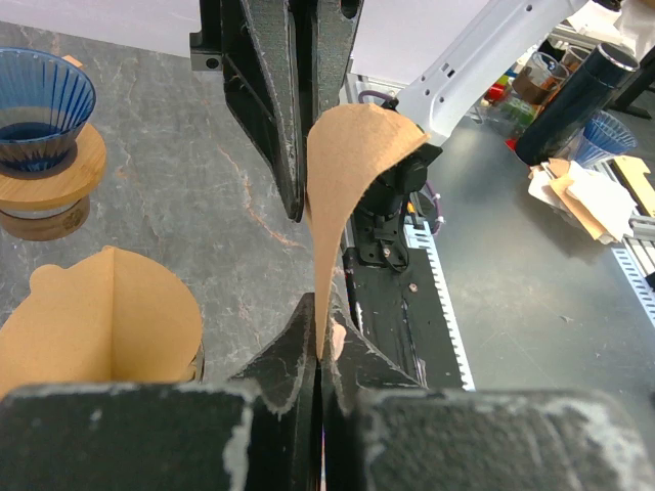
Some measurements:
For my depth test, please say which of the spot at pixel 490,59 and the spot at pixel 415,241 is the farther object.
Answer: The spot at pixel 415,241
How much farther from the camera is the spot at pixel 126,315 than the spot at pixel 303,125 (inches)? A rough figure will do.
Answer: Roughly 4 inches
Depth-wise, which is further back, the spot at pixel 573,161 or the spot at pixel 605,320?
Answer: The spot at pixel 573,161
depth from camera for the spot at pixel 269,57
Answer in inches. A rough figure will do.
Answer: Roughly 6 inches
